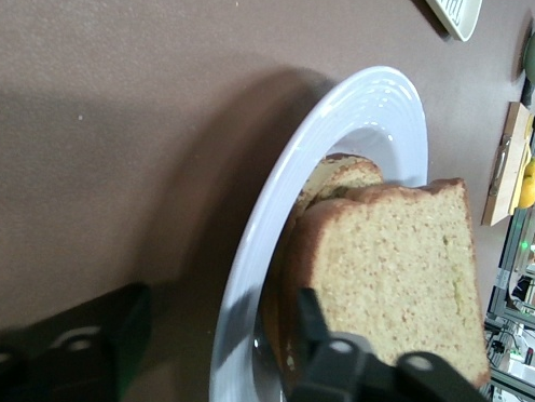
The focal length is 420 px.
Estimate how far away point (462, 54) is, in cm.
43.9
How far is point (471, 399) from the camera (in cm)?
9.3
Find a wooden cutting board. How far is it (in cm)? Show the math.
Position in the image: (511, 159)
Endpoints: (494, 223), (526, 108)
Size in the image = √((526 - 494)² + (223 - 108)²) = 119 px
Physical size ≈ 24.0 cm
Distance from the camera = focal length × physical size / size in the image = 420 × 24.0 / 119 = 84.7 cm
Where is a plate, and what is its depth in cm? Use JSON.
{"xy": [370, 116], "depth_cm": 21.1}
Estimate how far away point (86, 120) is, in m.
0.123
